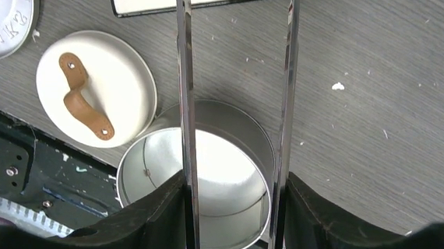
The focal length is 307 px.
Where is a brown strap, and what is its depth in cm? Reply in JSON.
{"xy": [78, 103], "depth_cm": 25.6}
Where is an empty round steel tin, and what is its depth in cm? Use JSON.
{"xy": [225, 161], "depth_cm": 31.3}
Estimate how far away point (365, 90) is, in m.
0.267
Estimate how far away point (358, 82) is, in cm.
26.4
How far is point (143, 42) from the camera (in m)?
0.270
